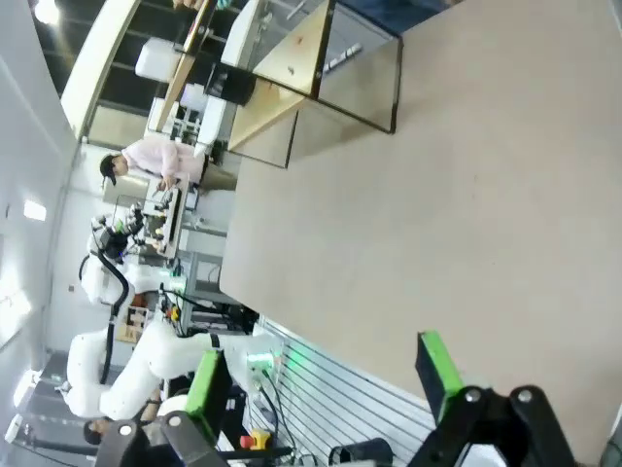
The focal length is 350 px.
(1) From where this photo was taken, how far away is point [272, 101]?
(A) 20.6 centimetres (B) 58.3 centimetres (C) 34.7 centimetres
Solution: B
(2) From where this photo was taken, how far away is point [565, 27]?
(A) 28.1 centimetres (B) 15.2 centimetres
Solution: A
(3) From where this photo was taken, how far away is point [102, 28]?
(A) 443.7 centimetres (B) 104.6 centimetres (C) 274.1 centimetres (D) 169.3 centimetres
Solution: A
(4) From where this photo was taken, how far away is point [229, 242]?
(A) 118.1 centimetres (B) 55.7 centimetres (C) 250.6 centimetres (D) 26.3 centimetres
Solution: A
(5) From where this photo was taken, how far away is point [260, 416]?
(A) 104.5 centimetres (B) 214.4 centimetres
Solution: A
